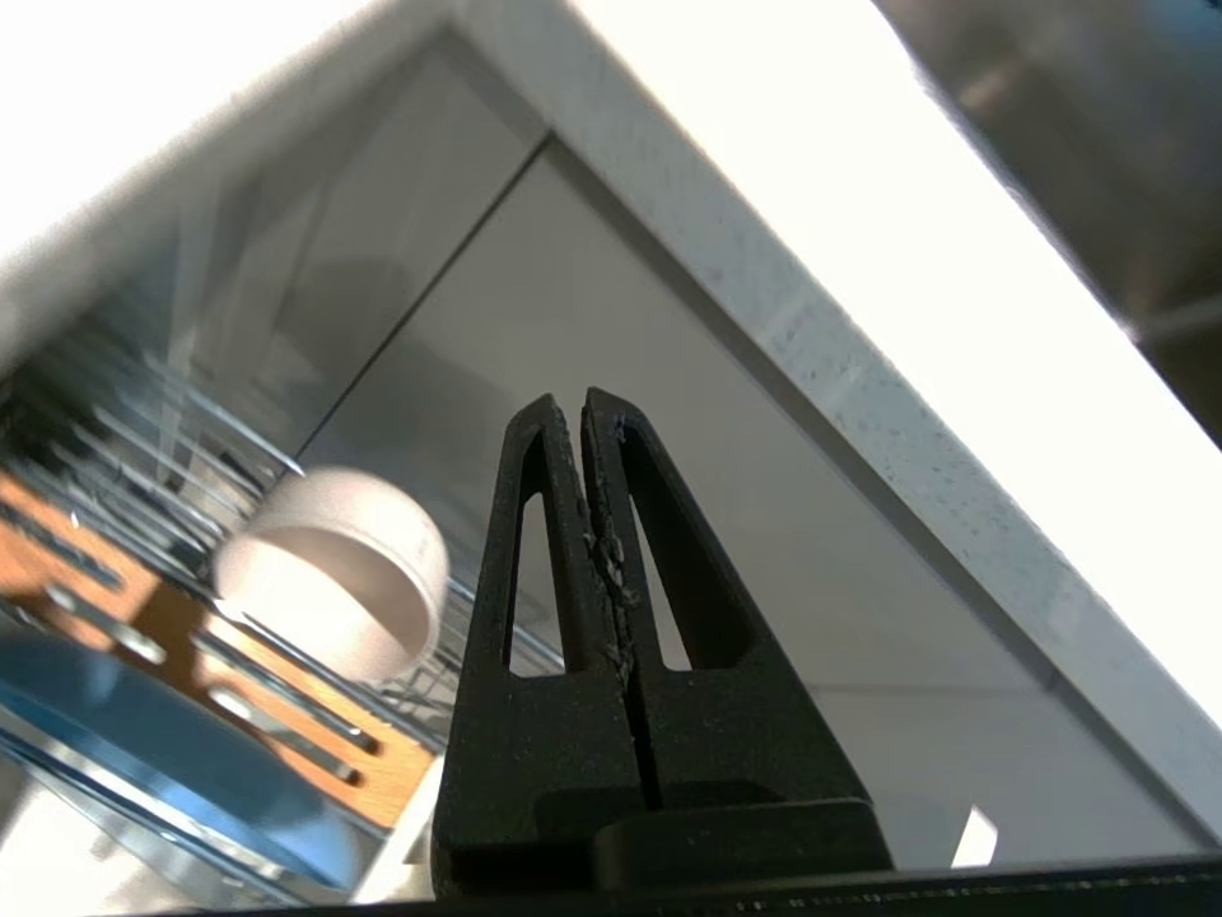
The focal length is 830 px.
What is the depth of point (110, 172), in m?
0.179
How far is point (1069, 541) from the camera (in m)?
0.275
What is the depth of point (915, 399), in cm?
26.8
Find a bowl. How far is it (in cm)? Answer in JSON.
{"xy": [332, 580], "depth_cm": 43.9}
